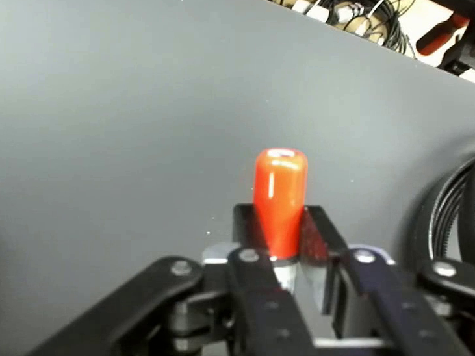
Please work out how wide the red cap @ (x=281, y=162) is. Round it.
Answer: About 2 cm across.
Longest visible extent of the red cap @ (x=281, y=162)? Round it.
Answer: That's around 4 cm.
Find the depth of the red cap @ (x=281, y=162). Round it.
Answer: Close to 16 cm.
